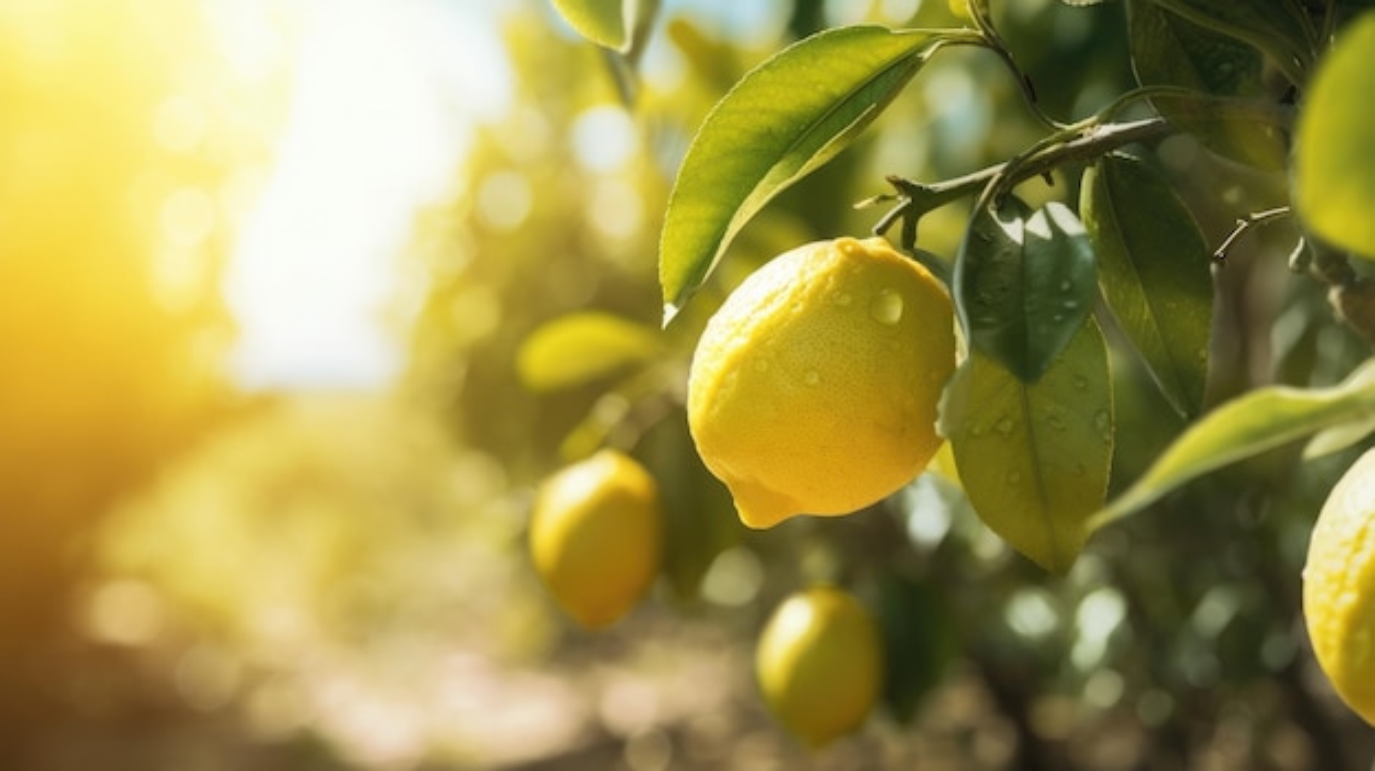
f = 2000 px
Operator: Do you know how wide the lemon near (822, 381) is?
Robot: 0.068 metres
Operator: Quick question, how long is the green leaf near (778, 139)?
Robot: 0.100 metres
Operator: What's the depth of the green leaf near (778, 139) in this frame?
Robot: 0.531 metres
